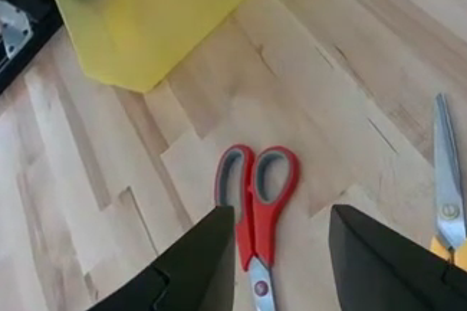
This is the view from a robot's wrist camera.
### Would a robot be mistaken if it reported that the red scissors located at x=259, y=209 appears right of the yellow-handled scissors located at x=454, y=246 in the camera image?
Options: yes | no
yes

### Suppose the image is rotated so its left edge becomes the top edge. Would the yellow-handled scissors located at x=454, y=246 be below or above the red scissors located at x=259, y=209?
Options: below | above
below

